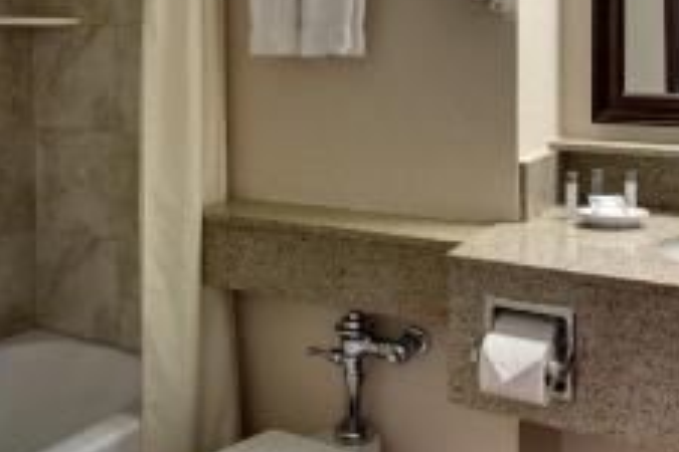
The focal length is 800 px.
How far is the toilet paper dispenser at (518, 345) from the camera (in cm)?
134.0
